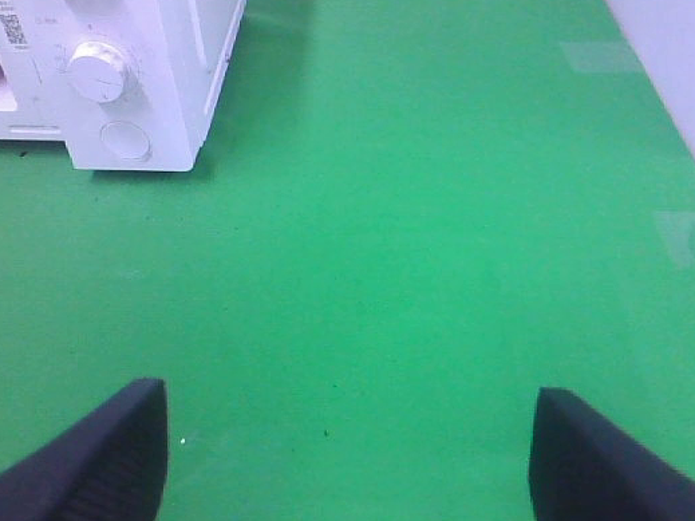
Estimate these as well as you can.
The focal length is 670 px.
What's the distance to the control panel seen at (156, 94) from the camera position?
around 47.2 cm
How far is the spot at pixel (692, 375) from where the picture was taken?
around 42.7 cm
How far away from the viewer does the spot at pixel (672, 418) sit?
around 40.7 cm
Find the distance between the spot at pixel (157, 307) and the camera.
around 46.0 cm
What's the as-the-crow-flies distance from the control panel seen at (156, 94) to the spot at pixel (672, 418)?
around 39.8 cm
The spot at pixel (524, 399) vs the spot at pixel (549, 190): is the first one farther from the camera? Write 1 for yes and 0 for no.
0
Depth of the spot at pixel (78, 379) from the viewer?
around 42.3 cm
